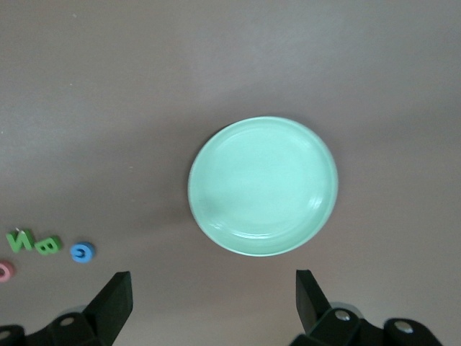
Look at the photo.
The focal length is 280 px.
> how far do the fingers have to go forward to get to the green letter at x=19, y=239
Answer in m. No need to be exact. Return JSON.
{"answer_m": 0.24}
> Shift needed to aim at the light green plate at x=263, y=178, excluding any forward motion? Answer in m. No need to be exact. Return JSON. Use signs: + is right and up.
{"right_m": 0.06, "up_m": 0.03}
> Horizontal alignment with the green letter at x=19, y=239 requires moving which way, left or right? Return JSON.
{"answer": "left"}
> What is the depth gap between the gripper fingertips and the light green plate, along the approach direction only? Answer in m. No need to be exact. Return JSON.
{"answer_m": 0.23}
